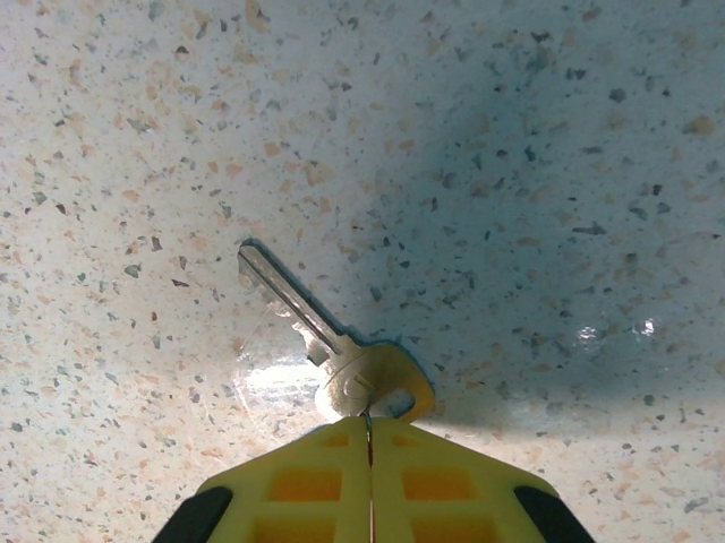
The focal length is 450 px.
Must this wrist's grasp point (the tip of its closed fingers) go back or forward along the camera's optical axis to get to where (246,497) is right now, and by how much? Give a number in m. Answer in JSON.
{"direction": "back", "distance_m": 0.031}

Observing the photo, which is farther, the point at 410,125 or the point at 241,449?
the point at 241,449

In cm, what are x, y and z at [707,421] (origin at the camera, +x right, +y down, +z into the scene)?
(6.8, 2.9, 8.7)

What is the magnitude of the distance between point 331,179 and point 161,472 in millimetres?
96

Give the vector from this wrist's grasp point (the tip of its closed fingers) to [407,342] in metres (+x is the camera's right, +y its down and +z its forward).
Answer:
(0.008, -0.021, 0.001)

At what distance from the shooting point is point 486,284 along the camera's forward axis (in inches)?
3.41

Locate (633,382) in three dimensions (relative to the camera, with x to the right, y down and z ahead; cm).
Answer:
(5.3, 2.1, 8.7)

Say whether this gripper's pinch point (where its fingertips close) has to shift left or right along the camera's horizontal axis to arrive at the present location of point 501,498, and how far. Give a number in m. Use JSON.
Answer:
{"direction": "right", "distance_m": 0.017}

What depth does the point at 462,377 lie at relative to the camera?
94 millimetres

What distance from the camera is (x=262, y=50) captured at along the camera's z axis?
0.264 feet

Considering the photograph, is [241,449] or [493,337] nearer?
[493,337]

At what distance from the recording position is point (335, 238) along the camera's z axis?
3.53 inches

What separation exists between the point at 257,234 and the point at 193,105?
0.028 meters

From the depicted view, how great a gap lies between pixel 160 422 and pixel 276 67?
0.304 feet

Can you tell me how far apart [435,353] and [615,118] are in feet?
0.179

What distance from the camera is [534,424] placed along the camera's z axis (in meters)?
0.094

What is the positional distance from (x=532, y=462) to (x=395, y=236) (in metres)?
0.059

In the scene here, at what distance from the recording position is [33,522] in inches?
5.55

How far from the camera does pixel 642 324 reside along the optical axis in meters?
0.083

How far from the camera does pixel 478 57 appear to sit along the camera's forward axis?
0.074 metres

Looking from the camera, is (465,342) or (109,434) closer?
(465,342)

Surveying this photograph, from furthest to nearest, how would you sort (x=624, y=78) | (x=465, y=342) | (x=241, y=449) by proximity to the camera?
(x=241, y=449) > (x=465, y=342) > (x=624, y=78)

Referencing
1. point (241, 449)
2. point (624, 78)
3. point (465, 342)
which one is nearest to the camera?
point (624, 78)

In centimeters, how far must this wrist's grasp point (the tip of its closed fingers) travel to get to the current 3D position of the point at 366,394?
1.1

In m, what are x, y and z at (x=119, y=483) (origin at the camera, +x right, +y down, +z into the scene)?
(-0.071, 0.060, 0.127)

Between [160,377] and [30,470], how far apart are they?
0.211 ft

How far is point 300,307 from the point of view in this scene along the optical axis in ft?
0.316
